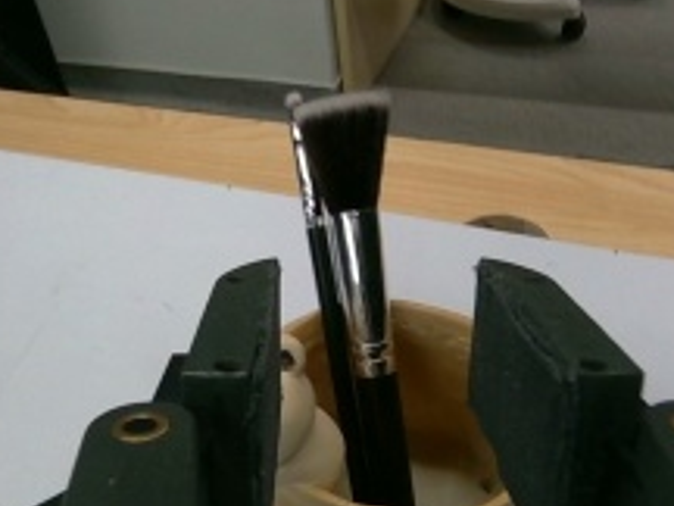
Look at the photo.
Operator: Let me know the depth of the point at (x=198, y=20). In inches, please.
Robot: That's 59.8 inches.
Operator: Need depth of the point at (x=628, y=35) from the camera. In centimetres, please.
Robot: 171.3 centimetres.
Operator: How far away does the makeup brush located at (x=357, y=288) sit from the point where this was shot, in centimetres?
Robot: It's about 17.7 centimetres away.
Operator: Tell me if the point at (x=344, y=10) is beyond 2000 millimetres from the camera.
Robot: No
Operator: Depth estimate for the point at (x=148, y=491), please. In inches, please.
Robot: Roughly 2.3 inches from the viewpoint.
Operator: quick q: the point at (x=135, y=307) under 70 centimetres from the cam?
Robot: Yes
